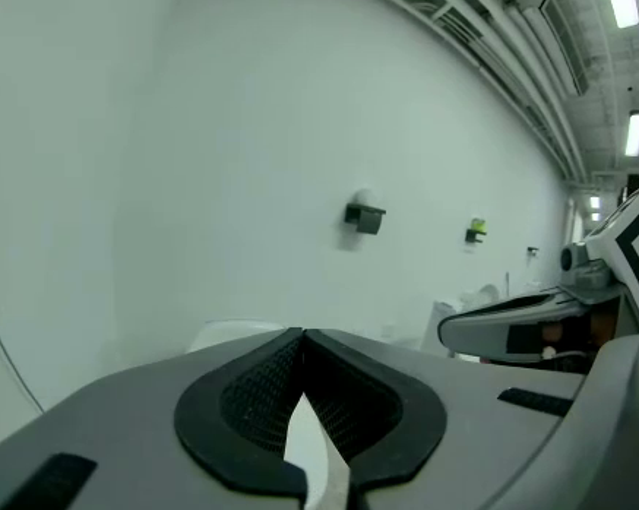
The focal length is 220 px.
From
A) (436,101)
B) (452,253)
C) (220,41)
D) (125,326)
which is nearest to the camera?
(220,41)

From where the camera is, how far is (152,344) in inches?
34.76

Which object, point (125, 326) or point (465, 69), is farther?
point (465, 69)

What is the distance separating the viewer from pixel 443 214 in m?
1.479

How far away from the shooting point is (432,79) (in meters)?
1.182

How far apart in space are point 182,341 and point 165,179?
0.765 meters

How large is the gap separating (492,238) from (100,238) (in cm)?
281.1

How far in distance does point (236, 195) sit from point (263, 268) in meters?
0.364

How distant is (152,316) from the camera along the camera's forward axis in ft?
2.806

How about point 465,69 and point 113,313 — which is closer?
point 113,313

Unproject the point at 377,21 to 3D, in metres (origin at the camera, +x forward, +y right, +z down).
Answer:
(0.913, 0.415, -1.434)

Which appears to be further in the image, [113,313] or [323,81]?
[323,81]

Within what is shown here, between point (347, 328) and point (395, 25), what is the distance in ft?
6.548

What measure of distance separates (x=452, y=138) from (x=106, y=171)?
2007 mm

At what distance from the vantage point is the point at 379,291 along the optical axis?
4.495ft

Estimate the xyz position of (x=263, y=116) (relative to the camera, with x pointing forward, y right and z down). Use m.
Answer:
(0.840, -0.241, -0.615)

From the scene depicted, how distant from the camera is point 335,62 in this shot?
0.895 meters

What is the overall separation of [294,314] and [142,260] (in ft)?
2.541

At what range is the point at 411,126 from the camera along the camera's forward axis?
118.9 centimetres

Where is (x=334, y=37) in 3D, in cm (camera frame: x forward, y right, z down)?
(84.9, 10.9, -115.6)

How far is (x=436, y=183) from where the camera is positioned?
1.382m

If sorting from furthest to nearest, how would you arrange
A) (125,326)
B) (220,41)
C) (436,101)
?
(436,101) → (125,326) → (220,41)

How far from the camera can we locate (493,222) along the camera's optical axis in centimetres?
186.7
